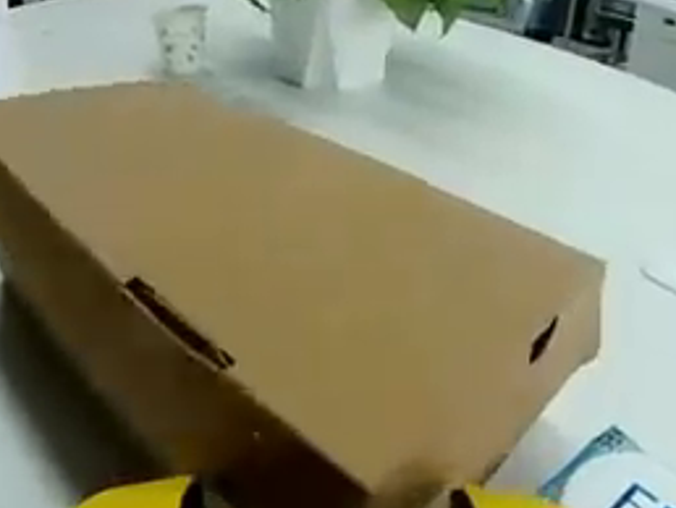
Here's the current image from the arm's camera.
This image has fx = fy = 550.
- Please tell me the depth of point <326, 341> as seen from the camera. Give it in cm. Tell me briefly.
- Somewhere near 12.7cm.
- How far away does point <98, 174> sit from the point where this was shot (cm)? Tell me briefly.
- The camera is 19.1cm from point <98, 174>.
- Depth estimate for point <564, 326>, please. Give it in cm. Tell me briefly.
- Roughly 15.4cm from the viewpoint.
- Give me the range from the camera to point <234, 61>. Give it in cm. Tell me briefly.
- The depth is 70.7cm.
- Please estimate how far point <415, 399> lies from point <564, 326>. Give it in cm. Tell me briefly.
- Approximately 6.4cm.
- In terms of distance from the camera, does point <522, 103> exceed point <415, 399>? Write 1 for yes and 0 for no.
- 1
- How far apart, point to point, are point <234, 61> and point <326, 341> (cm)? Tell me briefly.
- I get 65.9cm.
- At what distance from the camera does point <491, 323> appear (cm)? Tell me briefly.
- It's roughly 14.2cm from the lens.
